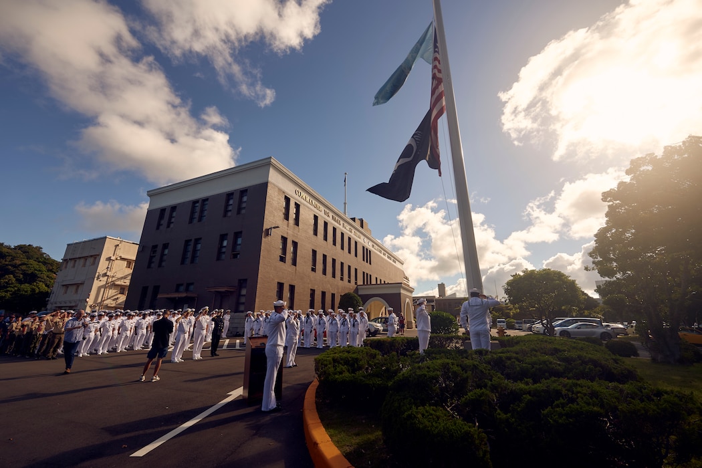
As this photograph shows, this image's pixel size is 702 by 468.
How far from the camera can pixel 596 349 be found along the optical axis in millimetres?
7508

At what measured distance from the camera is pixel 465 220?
7949mm

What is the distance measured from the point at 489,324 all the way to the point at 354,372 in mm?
4386

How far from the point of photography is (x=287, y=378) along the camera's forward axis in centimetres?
930

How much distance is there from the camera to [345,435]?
425 cm

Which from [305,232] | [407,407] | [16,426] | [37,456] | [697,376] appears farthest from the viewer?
[305,232]

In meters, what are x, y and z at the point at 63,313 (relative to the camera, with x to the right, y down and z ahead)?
(-13.31, 3.66, 14.09)

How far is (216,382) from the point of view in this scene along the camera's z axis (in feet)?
27.6

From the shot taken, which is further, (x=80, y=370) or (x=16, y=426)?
(x=80, y=370)

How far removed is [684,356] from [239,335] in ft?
79.4

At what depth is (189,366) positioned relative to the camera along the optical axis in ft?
37.1

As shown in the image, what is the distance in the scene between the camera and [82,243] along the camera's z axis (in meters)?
43.6

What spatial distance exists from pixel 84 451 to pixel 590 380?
752 centimetres

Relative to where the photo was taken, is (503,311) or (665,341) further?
(503,311)

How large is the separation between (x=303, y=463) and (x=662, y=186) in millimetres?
15290

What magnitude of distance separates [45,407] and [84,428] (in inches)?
84.4

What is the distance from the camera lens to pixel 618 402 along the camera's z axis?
3.08 m

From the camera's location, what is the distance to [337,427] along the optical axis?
458 cm

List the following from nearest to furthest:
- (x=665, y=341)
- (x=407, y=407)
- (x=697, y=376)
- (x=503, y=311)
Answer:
(x=407, y=407) < (x=697, y=376) < (x=665, y=341) < (x=503, y=311)

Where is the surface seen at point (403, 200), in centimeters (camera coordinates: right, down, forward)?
(163, -105, 945)

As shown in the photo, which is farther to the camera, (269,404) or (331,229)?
(331,229)

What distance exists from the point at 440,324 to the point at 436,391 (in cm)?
1834

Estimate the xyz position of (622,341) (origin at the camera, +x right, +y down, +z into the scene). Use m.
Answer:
(12.93, 5.11, 14.50)
